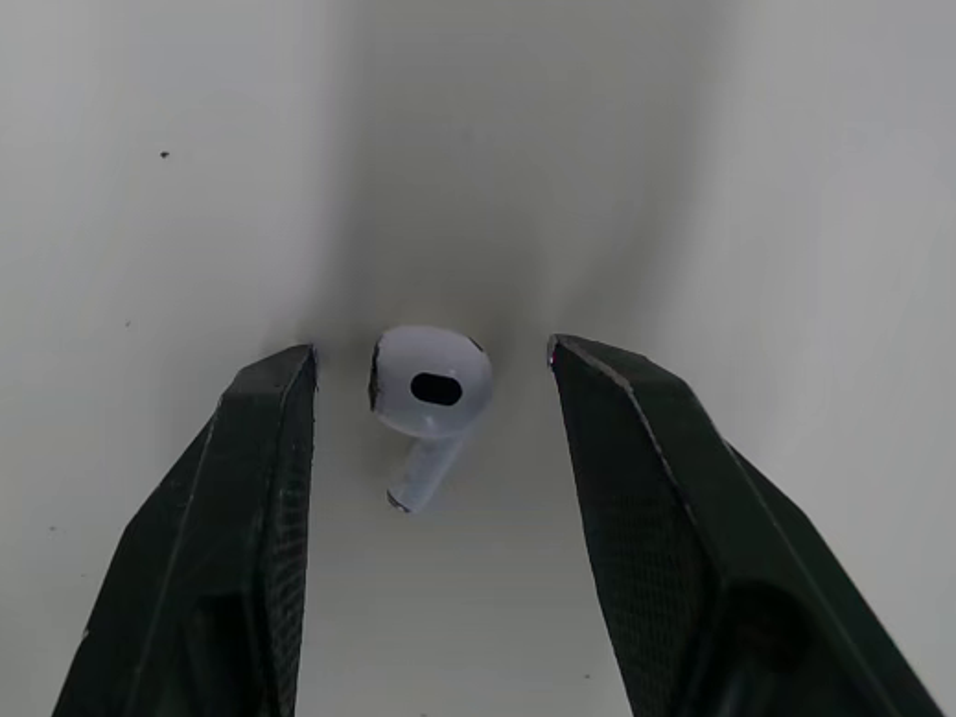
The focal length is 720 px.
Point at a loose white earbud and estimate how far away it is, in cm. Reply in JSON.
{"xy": [428, 397], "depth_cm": 10.0}
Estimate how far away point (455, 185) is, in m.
0.096
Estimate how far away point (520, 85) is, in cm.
9.1
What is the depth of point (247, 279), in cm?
10.0
